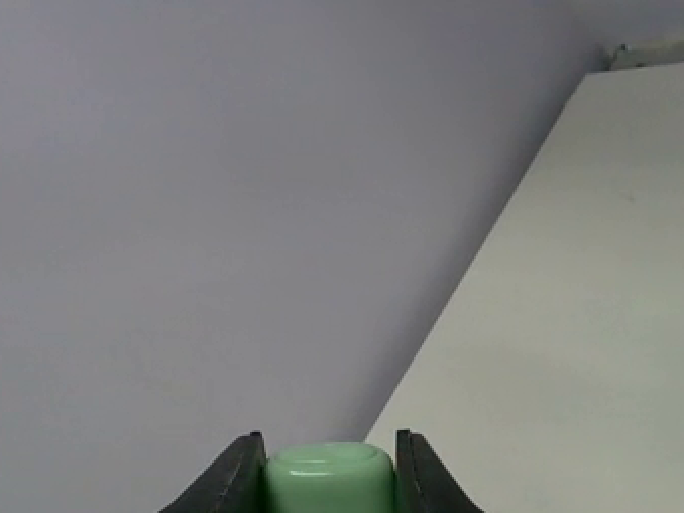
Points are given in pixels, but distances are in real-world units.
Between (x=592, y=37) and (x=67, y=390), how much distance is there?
0.558m

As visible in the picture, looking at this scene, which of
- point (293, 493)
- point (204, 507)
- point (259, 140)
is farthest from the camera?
point (259, 140)

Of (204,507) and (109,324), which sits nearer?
(204,507)

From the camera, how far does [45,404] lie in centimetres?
55.4

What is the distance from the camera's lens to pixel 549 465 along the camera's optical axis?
500 mm

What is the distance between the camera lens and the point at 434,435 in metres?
0.597

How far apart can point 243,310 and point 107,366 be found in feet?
0.361

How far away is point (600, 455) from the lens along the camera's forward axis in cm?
47.6

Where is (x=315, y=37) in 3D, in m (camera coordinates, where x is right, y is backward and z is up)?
(-0.019, -0.631, 0.165)

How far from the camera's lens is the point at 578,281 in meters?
0.586

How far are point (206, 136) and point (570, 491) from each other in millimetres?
353

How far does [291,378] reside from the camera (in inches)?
25.44

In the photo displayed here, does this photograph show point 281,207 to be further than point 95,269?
Yes

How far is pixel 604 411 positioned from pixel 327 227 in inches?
10.41

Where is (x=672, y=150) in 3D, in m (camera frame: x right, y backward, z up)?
(0.246, -0.599, 0.078)

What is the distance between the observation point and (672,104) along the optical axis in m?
0.631

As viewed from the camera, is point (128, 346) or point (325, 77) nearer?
point (128, 346)

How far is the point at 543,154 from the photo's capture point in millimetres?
718

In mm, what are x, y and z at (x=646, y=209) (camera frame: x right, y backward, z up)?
(221, -580, 34)

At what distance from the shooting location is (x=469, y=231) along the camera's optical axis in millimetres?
717

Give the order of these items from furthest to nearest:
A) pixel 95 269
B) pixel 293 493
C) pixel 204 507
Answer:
pixel 95 269
pixel 293 493
pixel 204 507

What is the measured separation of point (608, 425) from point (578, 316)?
0.327 ft

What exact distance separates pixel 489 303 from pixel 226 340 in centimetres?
21.2
